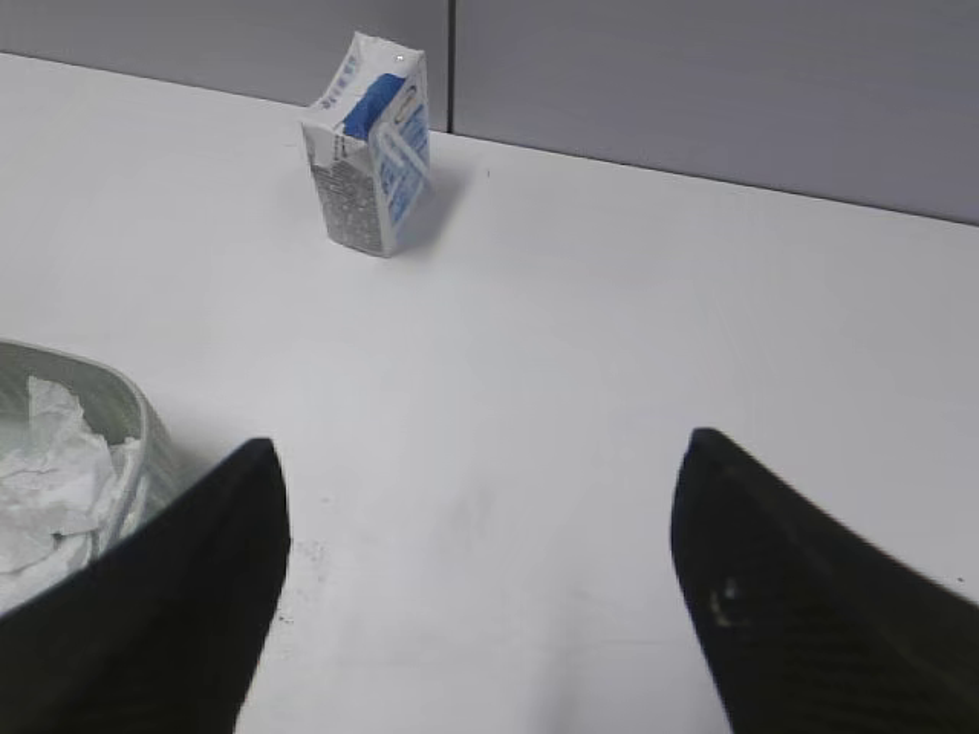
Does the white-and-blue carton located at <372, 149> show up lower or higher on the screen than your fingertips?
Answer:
higher
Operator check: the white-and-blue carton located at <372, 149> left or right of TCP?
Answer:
left
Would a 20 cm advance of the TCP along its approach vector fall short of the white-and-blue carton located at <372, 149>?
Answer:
yes
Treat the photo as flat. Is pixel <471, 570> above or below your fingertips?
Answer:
below
